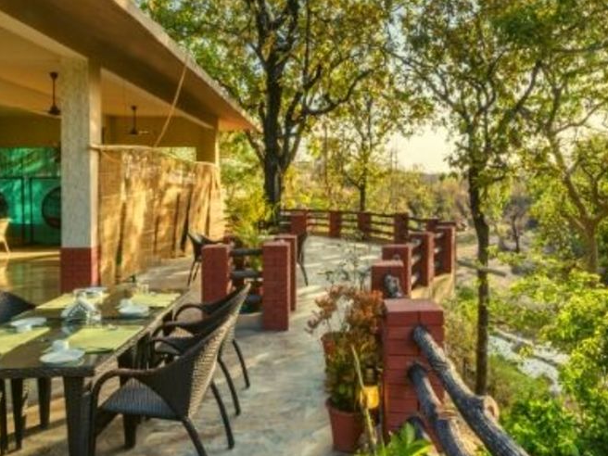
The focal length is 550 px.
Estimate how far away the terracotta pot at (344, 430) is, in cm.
343.9
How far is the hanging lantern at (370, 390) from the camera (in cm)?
366.8
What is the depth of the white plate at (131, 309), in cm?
392.8
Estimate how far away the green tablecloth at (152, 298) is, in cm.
435.2
